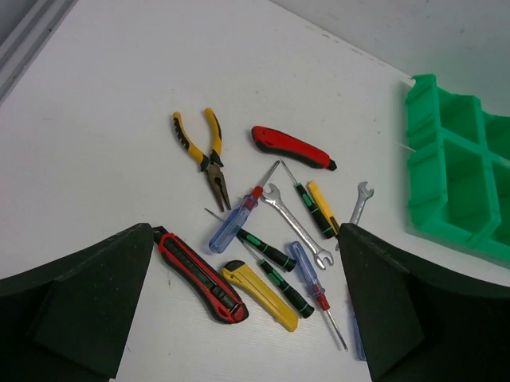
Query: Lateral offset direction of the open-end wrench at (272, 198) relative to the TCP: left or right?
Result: Right
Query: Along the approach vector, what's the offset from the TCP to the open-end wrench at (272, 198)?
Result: 20.9 cm
